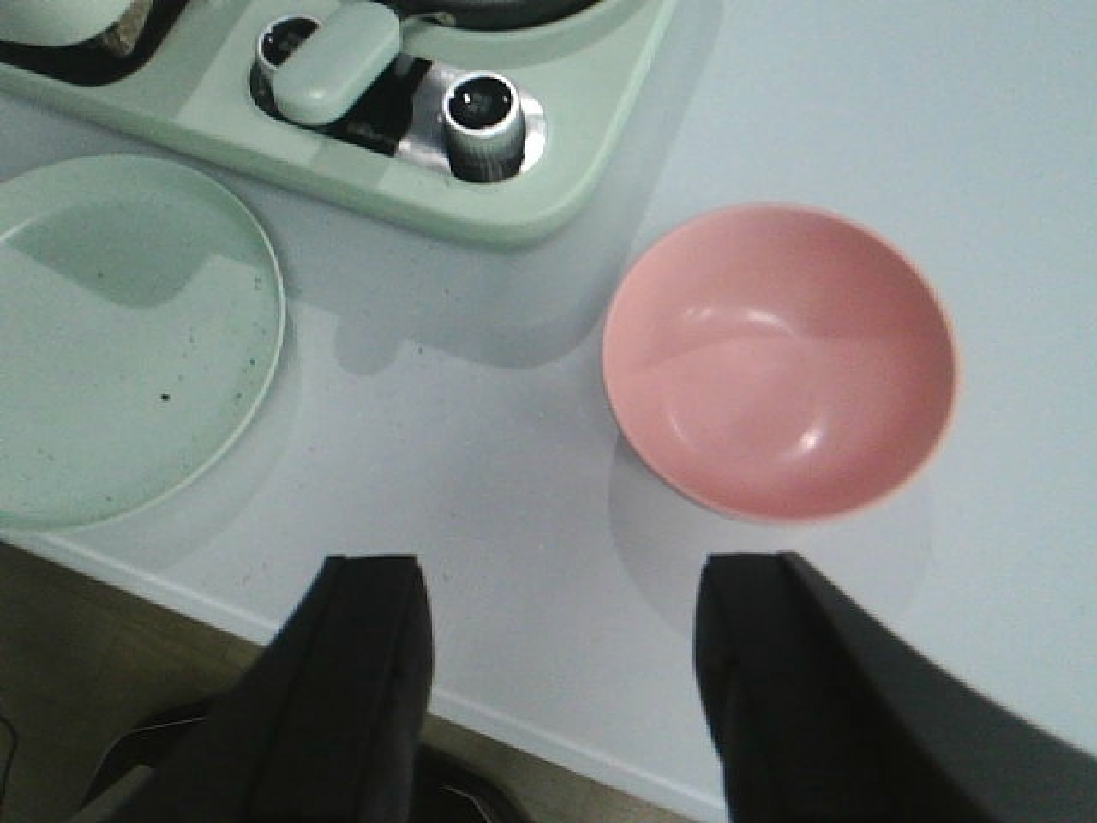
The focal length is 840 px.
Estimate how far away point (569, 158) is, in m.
0.36
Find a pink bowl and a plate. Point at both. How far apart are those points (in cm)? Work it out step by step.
Pink bowl: at (779, 360), depth ≈ 37.4 cm
Plate: at (143, 300), depth ≈ 40.3 cm
Gap across the image ≈ 29.6 cm
Depth gap = 40.3 - 37.4 = 2.9 cm
Total distance = √(gap across the image² + depth gap²) = √(29.6² + 2.9²) = 29.7 cm
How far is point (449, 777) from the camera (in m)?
1.05
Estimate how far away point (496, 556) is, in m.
0.36
